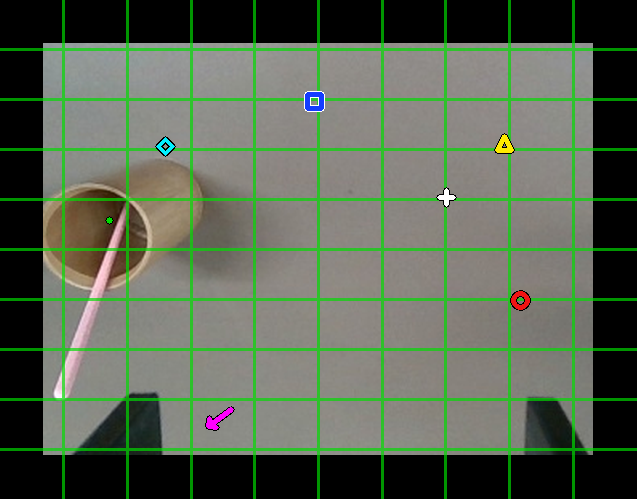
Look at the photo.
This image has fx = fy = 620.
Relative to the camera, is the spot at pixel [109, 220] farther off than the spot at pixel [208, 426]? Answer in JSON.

{"answer": false}

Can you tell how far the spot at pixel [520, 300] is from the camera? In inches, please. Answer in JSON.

{"answer_in": 22.2}

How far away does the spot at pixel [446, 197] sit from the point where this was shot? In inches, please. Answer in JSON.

{"answer_in": 21.5}

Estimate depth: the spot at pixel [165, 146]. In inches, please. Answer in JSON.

{"answer_in": 22.1}

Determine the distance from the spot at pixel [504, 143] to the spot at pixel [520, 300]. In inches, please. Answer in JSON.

{"answer_in": 5.8}

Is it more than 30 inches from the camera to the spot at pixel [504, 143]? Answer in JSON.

{"answer": false}

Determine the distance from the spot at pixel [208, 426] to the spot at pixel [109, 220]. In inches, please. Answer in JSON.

{"answer_in": 8.9}

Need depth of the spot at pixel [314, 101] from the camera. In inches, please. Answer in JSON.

{"answer_in": 21.0}

